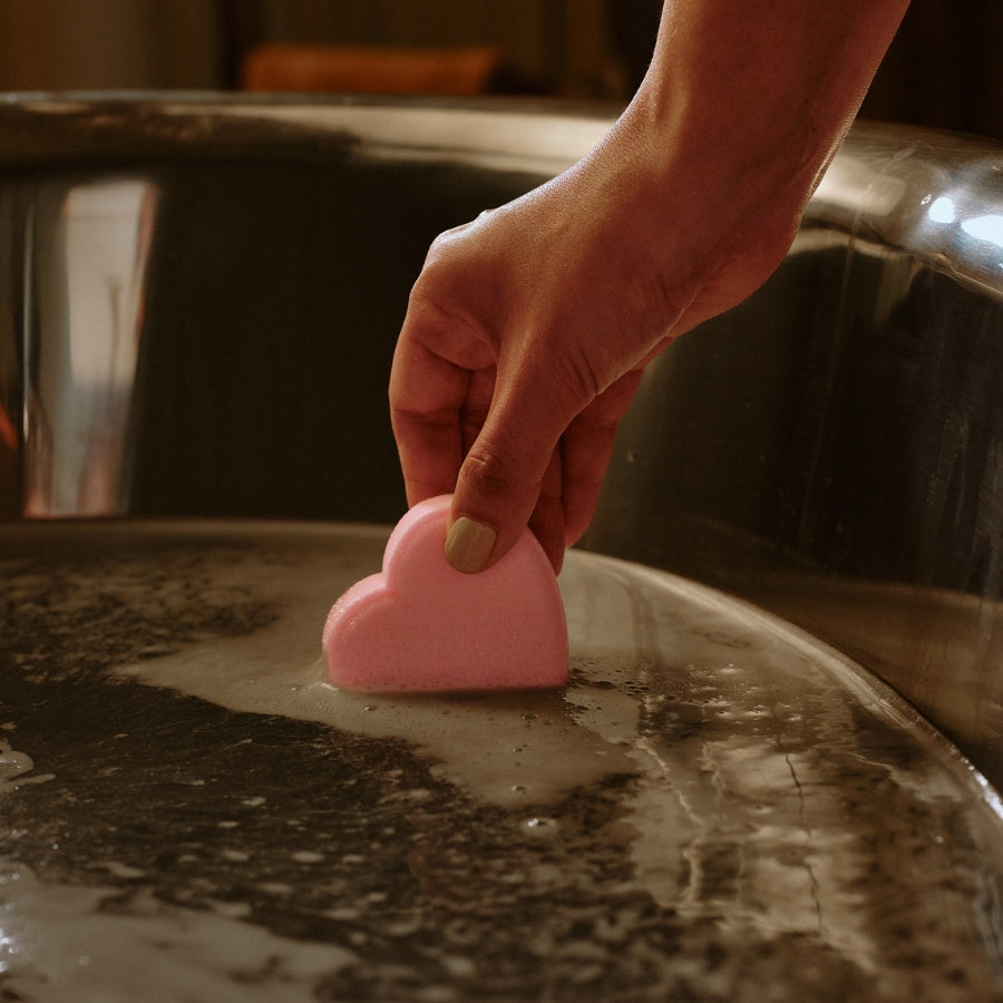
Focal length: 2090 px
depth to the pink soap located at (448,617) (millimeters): 635
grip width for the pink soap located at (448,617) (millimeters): 72
